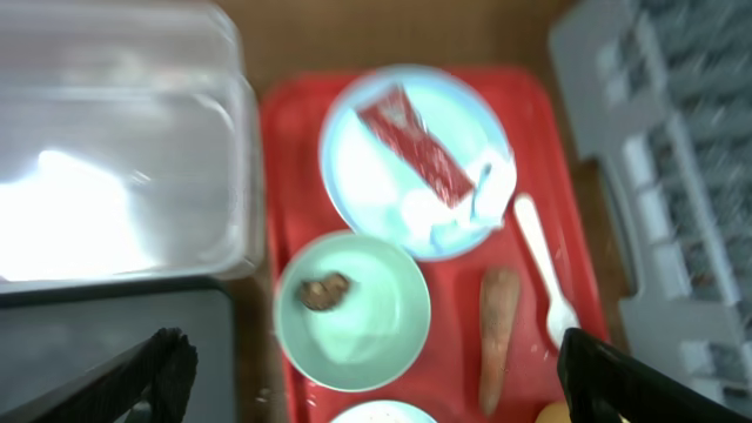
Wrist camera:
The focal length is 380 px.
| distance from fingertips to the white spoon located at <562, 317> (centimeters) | 33 |
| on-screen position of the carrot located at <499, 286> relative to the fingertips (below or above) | above |
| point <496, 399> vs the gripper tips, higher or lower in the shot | lower |
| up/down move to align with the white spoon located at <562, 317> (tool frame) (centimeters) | down by 18 |
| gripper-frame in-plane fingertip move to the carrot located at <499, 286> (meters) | right by 0.11, then down by 0.13 |
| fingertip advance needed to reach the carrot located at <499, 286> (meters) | 0.20 |
